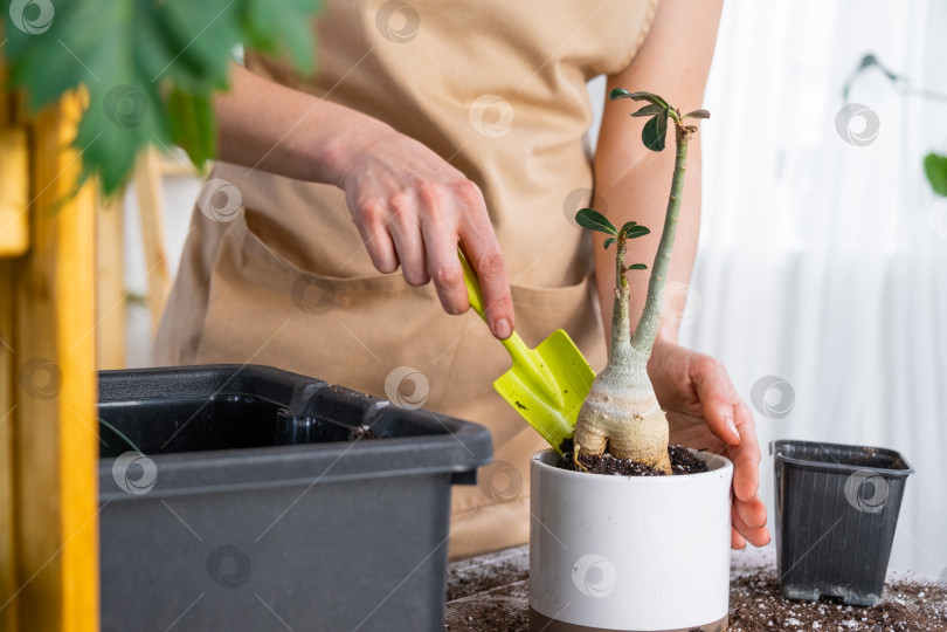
The breadth of the green trowel is about 5.9 centimetres.
To fit around the small black plastic pot near (836,519), the fingers should spread 8.1 centimetres.
The photo places the green trowel at a depth of 92.8 centimetres.
The plant stem near (664,252) lies at roughly 84.9 centimetres from the camera.
